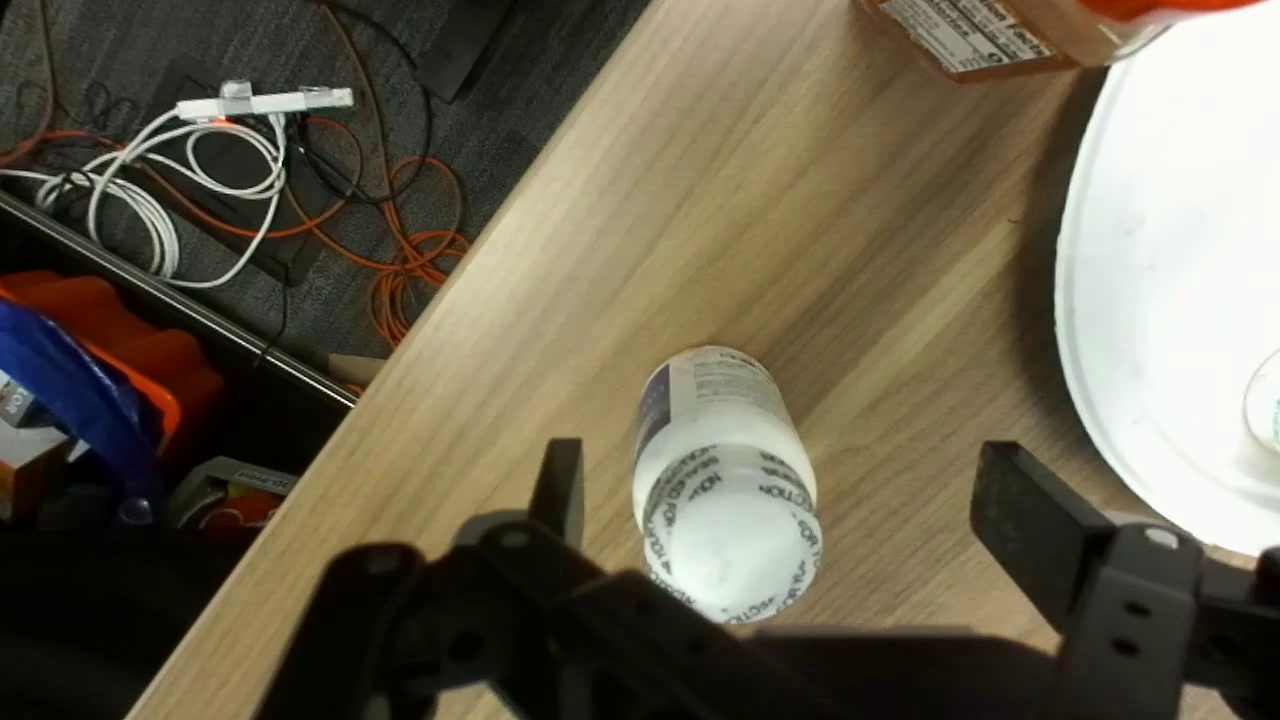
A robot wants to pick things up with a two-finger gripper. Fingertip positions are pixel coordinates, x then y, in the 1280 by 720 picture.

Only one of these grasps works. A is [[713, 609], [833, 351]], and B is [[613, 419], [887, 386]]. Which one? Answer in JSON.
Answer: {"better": "A", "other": "slips"}

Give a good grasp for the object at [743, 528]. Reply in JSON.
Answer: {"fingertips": [[591, 491], [849, 450]]}

